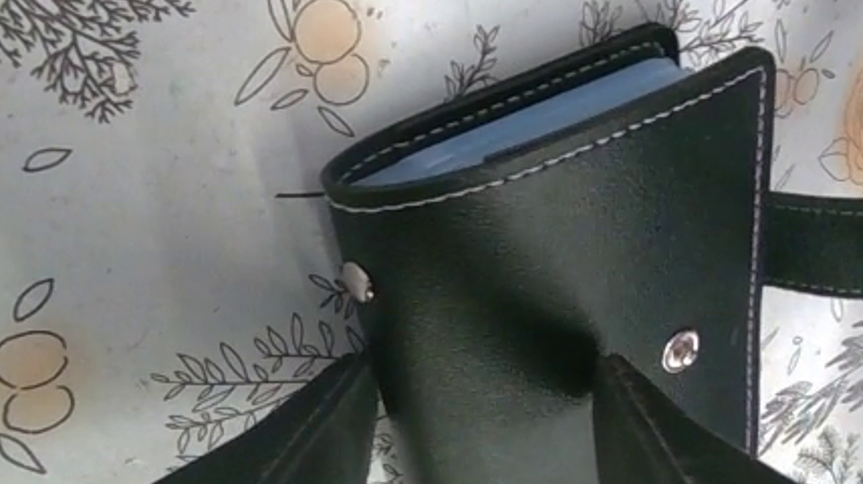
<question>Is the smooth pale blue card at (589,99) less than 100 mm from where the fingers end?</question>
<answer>yep</answer>
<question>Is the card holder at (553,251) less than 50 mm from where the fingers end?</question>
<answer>yep</answer>
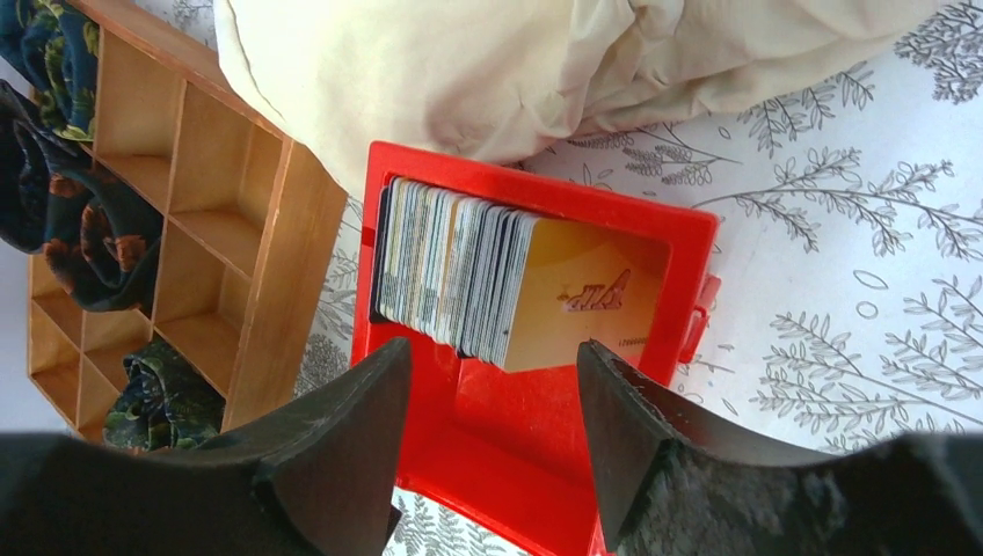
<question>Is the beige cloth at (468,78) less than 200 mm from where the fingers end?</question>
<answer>yep</answer>
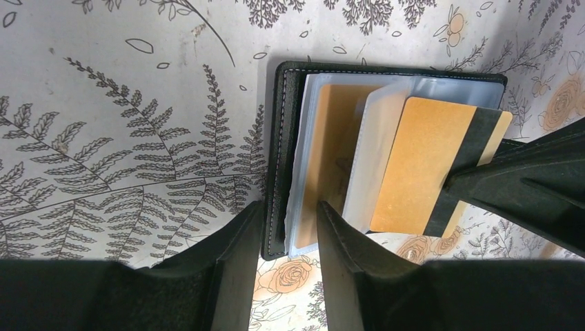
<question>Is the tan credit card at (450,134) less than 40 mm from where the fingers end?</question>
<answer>nope</answer>
